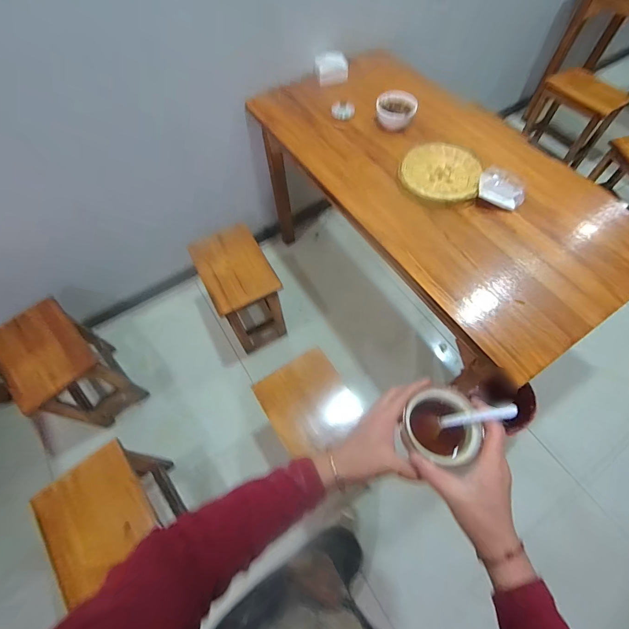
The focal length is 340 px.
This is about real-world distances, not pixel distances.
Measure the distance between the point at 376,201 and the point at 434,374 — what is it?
84.7cm

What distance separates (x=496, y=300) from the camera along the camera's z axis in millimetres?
778

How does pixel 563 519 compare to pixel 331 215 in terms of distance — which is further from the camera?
pixel 331 215

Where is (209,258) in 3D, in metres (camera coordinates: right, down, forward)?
(-0.375, -0.204, 1.213)

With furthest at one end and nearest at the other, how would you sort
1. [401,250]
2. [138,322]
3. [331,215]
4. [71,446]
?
[331,215] > [138,322] > [71,446] > [401,250]

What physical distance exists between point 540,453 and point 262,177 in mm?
1612

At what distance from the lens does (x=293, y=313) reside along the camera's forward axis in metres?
1.531

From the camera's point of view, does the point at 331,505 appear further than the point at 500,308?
Yes

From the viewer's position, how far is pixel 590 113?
66.72 inches

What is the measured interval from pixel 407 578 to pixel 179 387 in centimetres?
109.3

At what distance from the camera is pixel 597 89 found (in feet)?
5.331

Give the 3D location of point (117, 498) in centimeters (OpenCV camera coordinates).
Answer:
(-51.8, 48.2, 91.9)

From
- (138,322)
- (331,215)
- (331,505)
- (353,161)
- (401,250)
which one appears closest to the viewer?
(401,250)

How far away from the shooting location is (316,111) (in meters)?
1.116

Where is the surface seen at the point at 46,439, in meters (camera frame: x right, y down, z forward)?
(-1.042, 0.483, 1.351)

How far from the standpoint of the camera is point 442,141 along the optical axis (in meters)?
1.001

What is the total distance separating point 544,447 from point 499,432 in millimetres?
1327

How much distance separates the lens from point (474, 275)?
2.677 ft

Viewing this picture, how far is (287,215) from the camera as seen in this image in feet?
5.224

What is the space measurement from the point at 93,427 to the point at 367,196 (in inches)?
51.13

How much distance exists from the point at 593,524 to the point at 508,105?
2.241 meters

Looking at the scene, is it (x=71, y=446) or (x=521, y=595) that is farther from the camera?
(x=71, y=446)

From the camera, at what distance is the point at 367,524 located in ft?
3.956
